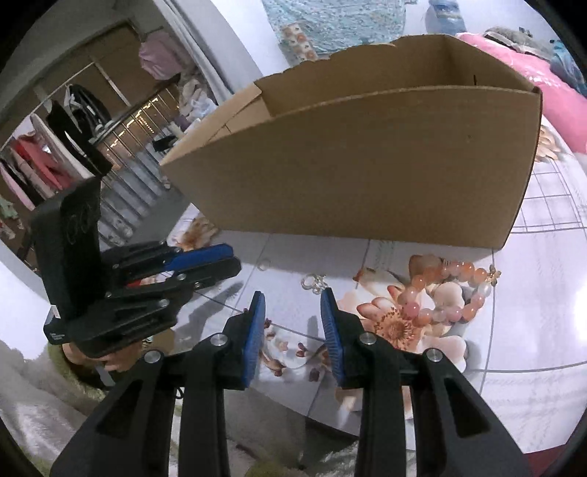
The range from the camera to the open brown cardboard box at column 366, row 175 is one hundred twelve millimetres.
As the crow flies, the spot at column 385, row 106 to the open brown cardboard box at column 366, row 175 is forty-four millimetres.
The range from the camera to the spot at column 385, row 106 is seventy-three millimetres.
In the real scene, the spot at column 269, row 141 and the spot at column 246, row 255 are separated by one hundred thirty-one millimetres, point to point.
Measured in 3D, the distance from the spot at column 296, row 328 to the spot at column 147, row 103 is two thousand nine hundred millimetres.
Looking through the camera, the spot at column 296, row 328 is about one hundred fifty-two millimetres away.
